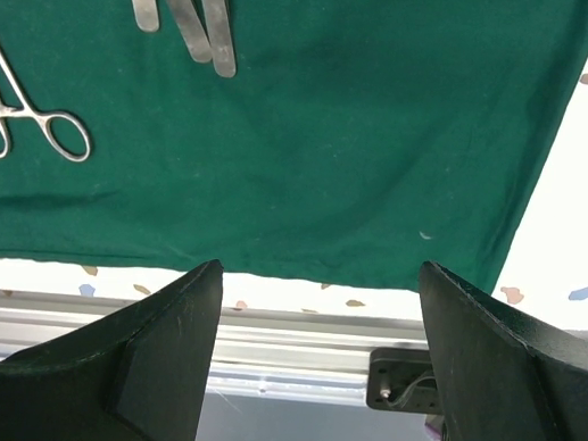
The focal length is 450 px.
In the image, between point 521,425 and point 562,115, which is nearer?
point 521,425

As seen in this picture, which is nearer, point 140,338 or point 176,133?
point 140,338

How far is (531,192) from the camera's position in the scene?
0.687 ft

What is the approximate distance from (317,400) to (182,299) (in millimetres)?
301

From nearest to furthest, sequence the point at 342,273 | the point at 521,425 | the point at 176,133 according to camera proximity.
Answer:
1. the point at 521,425
2. the point at 176,133
3. the point at 342,273

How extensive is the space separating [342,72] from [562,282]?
0.613 ft

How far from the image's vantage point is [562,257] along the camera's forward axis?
0.821 ft

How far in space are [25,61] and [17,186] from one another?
3.16 inches

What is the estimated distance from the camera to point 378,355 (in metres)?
0.322

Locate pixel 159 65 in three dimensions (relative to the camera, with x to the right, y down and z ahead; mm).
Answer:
(-62, -72, 211)

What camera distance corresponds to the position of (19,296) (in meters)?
0.349

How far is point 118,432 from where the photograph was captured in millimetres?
78

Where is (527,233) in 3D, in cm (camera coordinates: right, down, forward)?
(13.2, 0.7, 24.4)

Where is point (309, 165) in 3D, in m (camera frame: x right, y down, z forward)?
(0.008, -0.028, 0.232)

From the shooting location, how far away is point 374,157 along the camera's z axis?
223 millimetres

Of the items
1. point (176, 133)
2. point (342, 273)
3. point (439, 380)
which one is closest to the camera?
point (439, 380)

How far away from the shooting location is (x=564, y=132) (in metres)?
0.204

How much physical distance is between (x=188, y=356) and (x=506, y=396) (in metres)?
0.074

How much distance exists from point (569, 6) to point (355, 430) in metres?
0.364

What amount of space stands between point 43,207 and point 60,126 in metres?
0.058

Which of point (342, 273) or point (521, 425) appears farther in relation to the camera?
point (342, 273)

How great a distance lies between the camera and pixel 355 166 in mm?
228

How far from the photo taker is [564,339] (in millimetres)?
80
